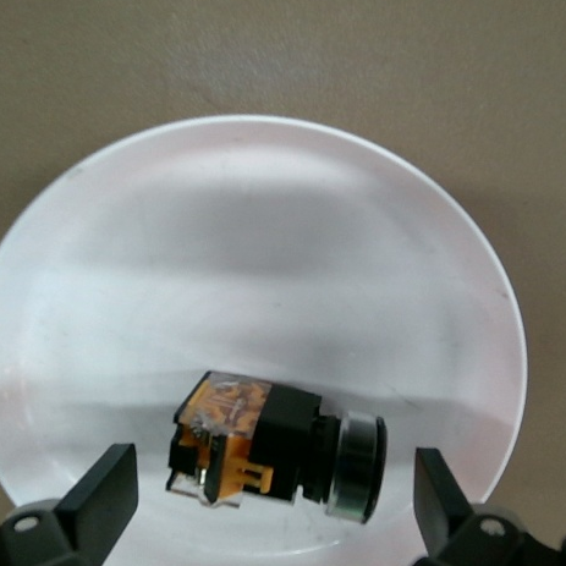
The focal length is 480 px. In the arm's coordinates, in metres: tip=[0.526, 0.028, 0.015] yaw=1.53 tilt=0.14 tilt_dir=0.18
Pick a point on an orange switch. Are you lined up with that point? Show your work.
Orange switch: pixel (270, 450)
Going straight down, the gripper lands at: (279, 459)
Offset right in the image ≈ -0.003 m
Offset up in the image ≈ 0.015 m
Image right, in the arm's axes = (cos(yaw), sin(yaw)) = (cos(1.53), sin(1.53)) = (0.041, 0.999)
Image up, in the arm's axes = (-sin(yaw), cos(yaw)) = (-0.999, 0.041)
Move = offset right × image right + offset up × image up = -0.003 × (0.041, 0.999) + 0.015 × (-0.999, 0.041) = (-0.015, -0.002) m
New position = tip + move = (0.526, 0.028) + (-0.015, -0.002) = (0.511, 0.026) m
Length of the move = √((-0.015)² + (-0.002)²) = 0.015 m
Lined up (within 0.02 m)? 0.015 < 0.02, so yes
